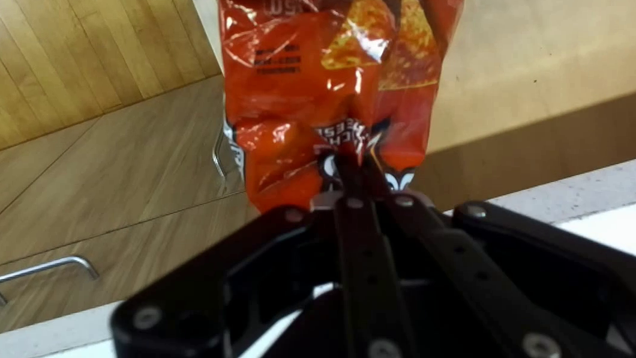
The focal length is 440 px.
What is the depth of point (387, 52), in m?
0.150
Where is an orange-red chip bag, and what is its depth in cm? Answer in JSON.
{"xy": [336, 34], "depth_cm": 14.5}
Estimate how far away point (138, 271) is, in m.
0.400
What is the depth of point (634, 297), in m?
0.091
